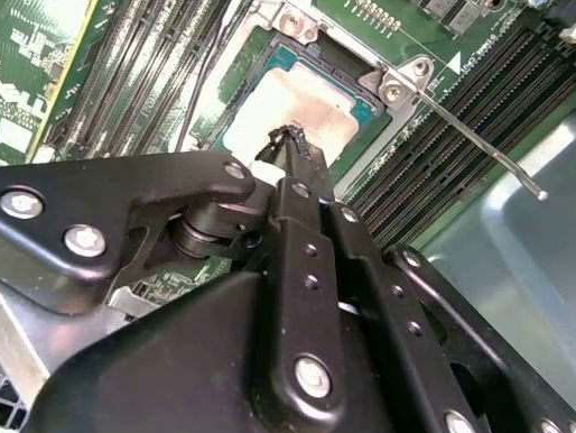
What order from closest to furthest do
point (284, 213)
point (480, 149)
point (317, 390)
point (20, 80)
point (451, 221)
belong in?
point (317, 390) < point (284, 213) < point (20, 80) < point (480, 149) < point (451, 221)

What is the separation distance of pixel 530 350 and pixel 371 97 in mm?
105

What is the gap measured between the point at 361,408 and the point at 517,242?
135 mm

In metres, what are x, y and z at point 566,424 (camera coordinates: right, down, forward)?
(0.056, 0.041, 0.094)

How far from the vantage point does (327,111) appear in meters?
0.170

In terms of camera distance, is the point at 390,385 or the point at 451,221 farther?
the point at 451,221

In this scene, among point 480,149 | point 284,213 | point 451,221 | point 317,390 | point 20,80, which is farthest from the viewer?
point 451,221

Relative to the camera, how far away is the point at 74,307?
6.9 cm

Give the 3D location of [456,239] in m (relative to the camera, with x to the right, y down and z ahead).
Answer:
(0.076, 0.010, 0.207)

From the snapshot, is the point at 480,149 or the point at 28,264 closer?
the point at 28,264

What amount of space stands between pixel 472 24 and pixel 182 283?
176 mm

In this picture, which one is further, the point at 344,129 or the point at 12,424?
the point at 12,424

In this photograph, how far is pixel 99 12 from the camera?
0.420ft

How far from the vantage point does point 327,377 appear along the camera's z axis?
0.221 feet

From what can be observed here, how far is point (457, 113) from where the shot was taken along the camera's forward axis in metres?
0.180

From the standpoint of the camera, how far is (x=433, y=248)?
216mm

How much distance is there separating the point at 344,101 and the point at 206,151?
7.4 cm

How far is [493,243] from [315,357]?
0.479 ft

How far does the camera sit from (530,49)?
163 mm

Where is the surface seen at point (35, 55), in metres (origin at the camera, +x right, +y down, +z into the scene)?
(-0.096, -0.061, 0.160)

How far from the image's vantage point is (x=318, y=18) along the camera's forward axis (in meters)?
0.153

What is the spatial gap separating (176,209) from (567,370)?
12.9cm

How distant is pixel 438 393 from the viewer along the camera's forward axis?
0.076 m
